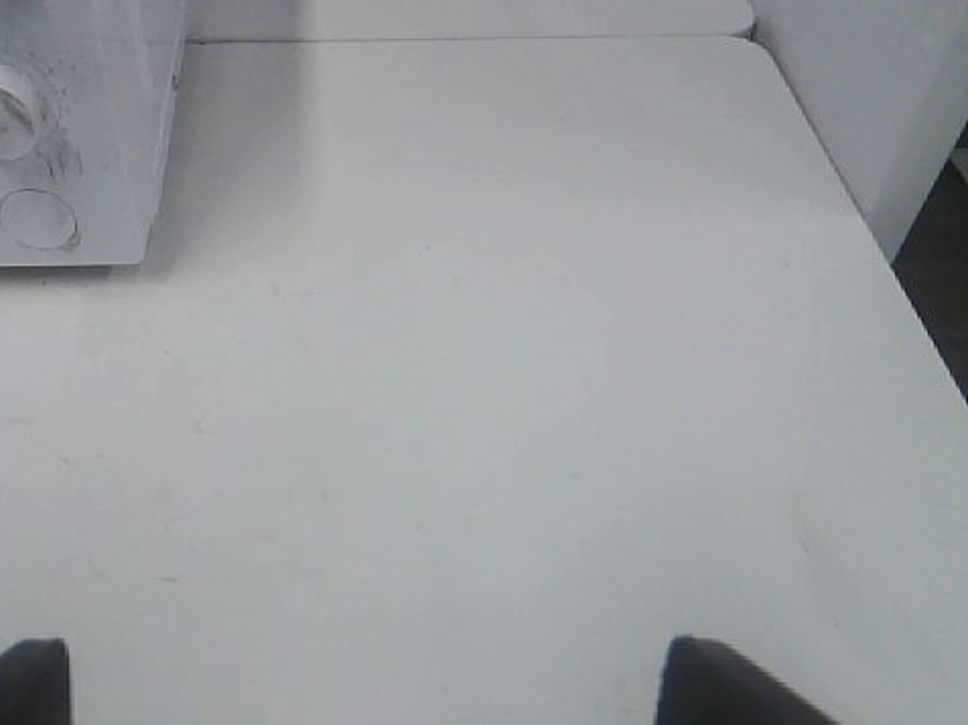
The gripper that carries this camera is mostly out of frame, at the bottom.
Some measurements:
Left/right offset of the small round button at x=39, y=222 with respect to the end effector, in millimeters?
149mm to the left to line up with the small round button at x=39, y=222.

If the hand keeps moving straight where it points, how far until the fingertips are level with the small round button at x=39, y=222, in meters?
0.398m forward.

